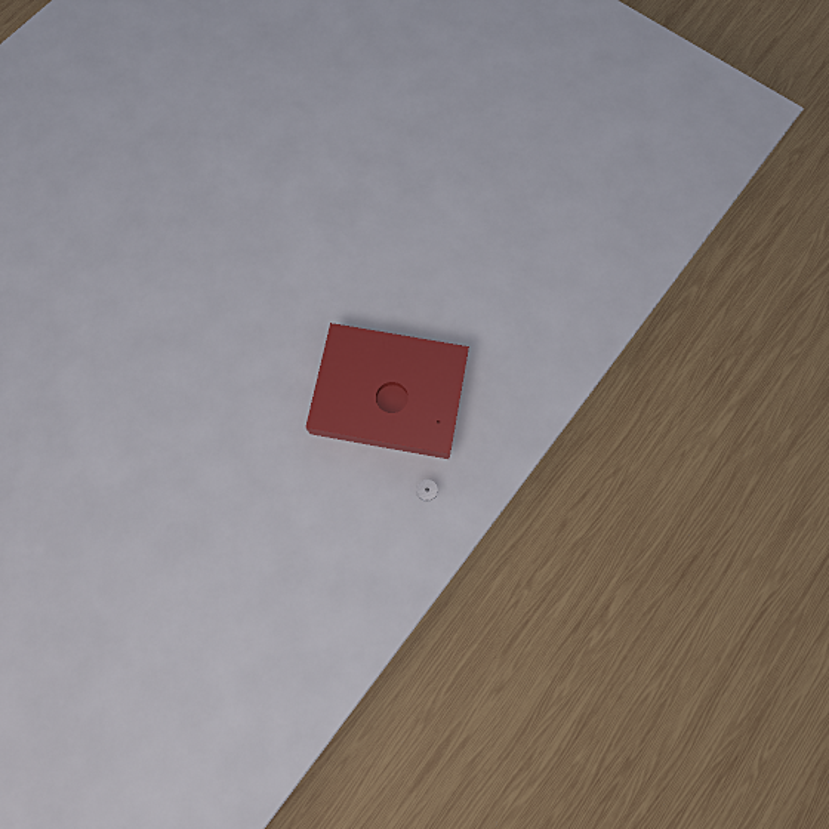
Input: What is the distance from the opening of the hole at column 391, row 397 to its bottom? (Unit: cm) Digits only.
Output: 1.5
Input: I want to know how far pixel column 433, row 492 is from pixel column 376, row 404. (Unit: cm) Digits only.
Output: 14.3
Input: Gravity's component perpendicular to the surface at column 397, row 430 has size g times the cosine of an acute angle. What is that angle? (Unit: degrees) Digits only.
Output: 0
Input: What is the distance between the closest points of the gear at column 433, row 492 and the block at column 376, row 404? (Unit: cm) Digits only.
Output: 3.5
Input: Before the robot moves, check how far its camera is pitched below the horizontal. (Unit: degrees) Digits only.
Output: 75
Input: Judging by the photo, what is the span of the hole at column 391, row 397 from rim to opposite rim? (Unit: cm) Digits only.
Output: 4.5
